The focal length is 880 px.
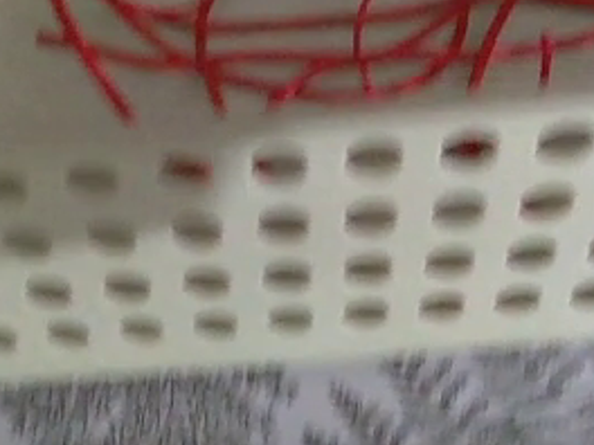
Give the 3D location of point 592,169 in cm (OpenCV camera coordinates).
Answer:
(4.6, -0.9, 14.2)

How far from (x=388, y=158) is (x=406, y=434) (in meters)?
0.07

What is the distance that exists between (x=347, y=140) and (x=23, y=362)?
91 mm

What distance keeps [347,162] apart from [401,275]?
1.41 inches

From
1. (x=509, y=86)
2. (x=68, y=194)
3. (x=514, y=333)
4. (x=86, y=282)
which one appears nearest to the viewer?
(x=68, y=194)

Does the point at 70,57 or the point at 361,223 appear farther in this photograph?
the point at 70,57

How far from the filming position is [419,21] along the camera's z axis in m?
0.26

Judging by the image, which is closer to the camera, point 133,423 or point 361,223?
point 361,223

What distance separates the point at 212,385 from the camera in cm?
19.3

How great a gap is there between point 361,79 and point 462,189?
107mm

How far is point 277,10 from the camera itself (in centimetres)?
26.8

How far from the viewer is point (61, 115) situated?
0.24 metres

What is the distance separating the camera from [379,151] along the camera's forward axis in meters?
0.14

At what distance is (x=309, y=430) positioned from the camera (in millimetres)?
186

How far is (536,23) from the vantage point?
258 mm

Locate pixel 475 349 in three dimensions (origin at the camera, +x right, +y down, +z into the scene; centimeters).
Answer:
(3.8, 2.7, 19.6)

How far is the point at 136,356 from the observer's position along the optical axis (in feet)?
0.60

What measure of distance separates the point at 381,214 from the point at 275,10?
0.443 feet

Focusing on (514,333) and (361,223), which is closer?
(361,223)

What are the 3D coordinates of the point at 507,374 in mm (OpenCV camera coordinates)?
(44, 32, 193)

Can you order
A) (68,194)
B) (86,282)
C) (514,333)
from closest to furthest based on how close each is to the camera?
(68,194), (86,282), (514,333)

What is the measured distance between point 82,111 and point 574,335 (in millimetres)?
141

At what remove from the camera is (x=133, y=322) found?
17.4 centimetres
